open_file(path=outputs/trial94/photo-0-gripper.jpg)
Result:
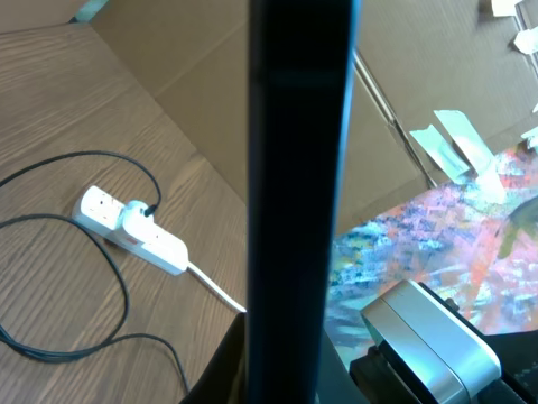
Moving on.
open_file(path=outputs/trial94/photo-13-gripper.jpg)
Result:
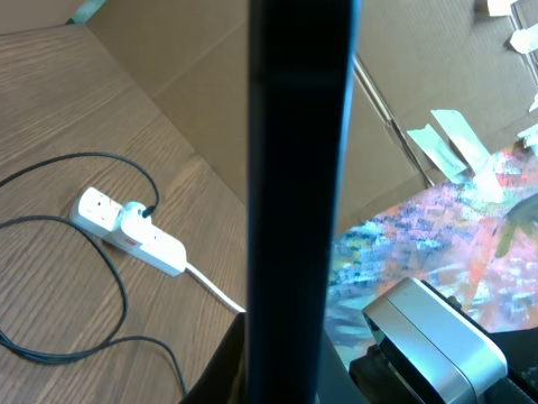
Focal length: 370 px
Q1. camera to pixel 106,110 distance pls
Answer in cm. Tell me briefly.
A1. 70.9 centimetres.

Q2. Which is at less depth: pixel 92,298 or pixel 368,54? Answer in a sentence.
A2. Pixel 92,298 is closer to the camera.

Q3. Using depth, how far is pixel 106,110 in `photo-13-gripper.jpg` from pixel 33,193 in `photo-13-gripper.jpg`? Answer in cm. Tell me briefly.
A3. roughly 28.1 centimetres

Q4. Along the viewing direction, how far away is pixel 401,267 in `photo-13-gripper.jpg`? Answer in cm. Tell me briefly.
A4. Roughly 112.7 centimetres.

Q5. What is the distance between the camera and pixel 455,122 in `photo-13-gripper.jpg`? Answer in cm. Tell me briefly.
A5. Estimated at 87.3 centimetres.

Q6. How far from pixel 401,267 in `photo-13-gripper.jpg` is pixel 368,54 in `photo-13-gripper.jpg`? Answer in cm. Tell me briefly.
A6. 64.6 centimetres or so.

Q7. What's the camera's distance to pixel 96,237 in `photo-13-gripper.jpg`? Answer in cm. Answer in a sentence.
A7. The depth is 53.1 centimetres.

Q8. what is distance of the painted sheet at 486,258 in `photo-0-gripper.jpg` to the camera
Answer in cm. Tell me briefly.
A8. 109.4 centimetres from the camera.

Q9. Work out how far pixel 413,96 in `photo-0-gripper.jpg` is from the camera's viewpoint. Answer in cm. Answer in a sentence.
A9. It's 84.4 centimetres away.

